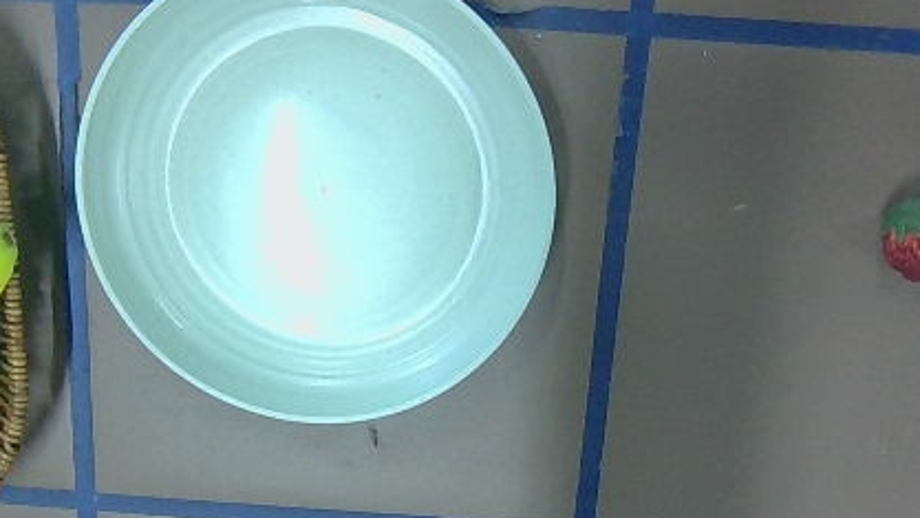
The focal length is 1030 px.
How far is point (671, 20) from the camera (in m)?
0.423
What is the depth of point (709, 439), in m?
0.478
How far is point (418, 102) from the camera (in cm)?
42.9
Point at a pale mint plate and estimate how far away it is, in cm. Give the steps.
Position in the image: (316, 168)
Edges: (98, 75), (532, 292)
Size in the image = sqrt((532 - 98)**2 + (292 - 75)**2) = 485 px
Actual size ~ 19.6 cm
Depth = focal length * actual size / size in the image = 1030 * 19.6 / 485 = 41.6 cm
